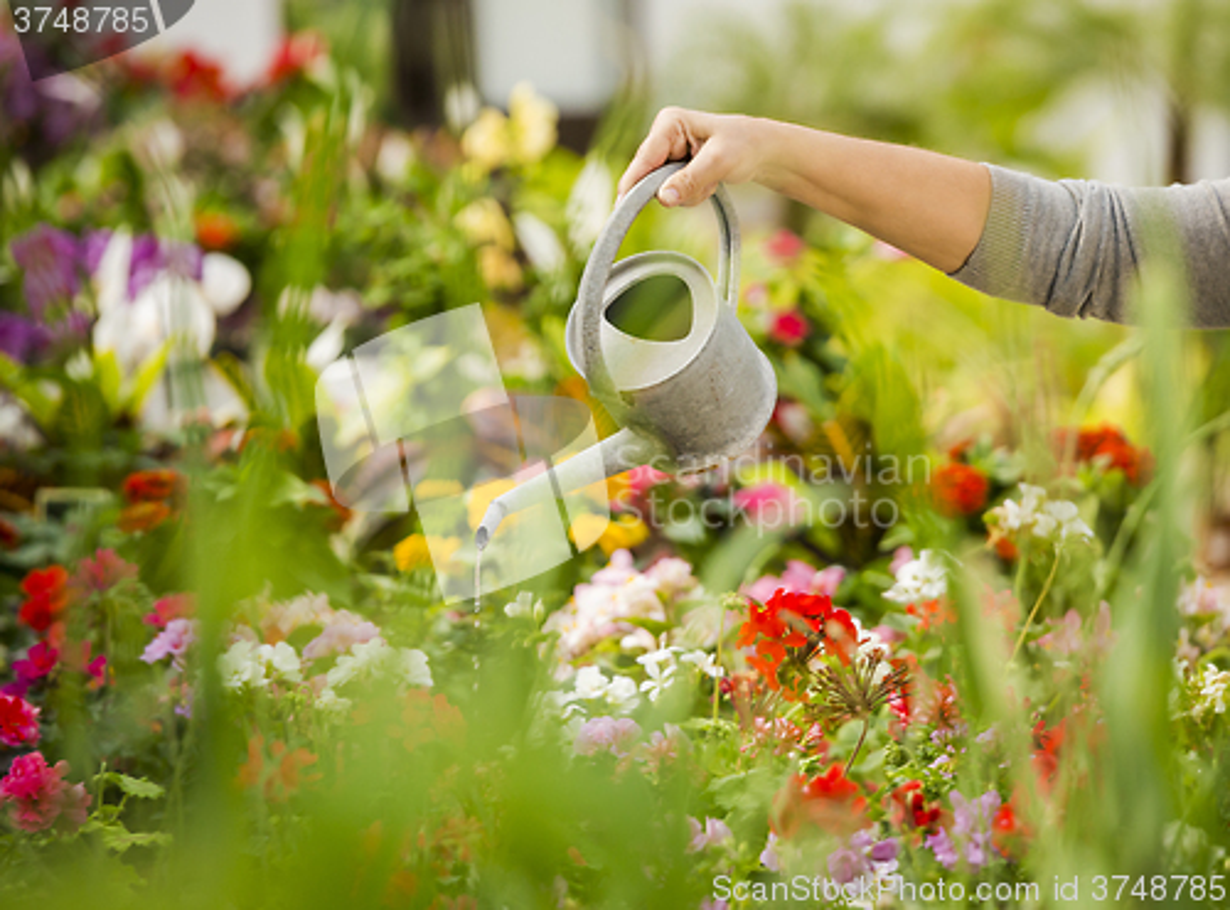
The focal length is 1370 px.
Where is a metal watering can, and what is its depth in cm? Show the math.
Location: (648, 375)
Opposite edges: (480, 547), (722, 188)
Span in pixels = √((722 - 480)² + (547 - 188)²) = 433 px
Physical span ≈ 32.6 cm
Distance = focal length · physical span / span in pixels = 1370 · 32.6 / 433 = 103.1 cm
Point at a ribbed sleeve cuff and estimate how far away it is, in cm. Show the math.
Location: (1002, 239)
Opposite edges: (992, 296), (1014, 170)
Span in pixels = √((1014 - 992)² + (296 - 170)²) = 128 px
Physical span ≈ 11.2 cm
Distance = focal length · physical span / span in pixels = 1370 · 11.2 / 128 = 119.9 cm
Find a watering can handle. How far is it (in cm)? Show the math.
Location: (608, 259)
Opposite edges: (581, 365), (719, 185)
Span in pixels = √((719 - 581)² + (365 - 185)²) = 227 px
Physical span ≈ 15.7 cm
Distance = focal length · physical span / span in pixels = 1370 · 15.7 / 227 = 94.8 cm
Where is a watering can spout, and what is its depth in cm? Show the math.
Location: (571, 475)
Opposite edges: (476, 532), (653, 439)
Span in pixels = √((653 - 476)² + (532 - 439)²) = 200 px
Physical span ≈ 15.6 cm
Distance = focal length · physical span / span in pixels = 1370 · 15.6 / 200 = 106.9 cm
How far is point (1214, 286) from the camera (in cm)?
119.3
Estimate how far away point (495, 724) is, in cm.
66.6
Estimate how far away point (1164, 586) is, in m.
0.659
